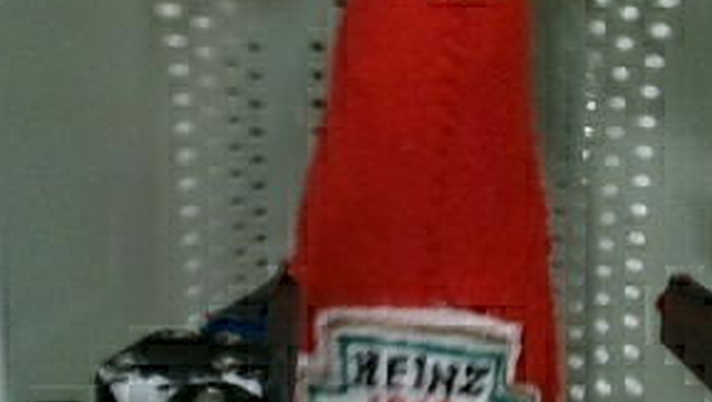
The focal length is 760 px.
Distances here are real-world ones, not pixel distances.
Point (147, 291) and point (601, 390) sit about 12 cm from each other.
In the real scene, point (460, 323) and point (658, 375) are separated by 6 cm, point to point.
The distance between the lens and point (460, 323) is 17 cm.
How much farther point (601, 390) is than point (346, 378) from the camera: 3 cm.
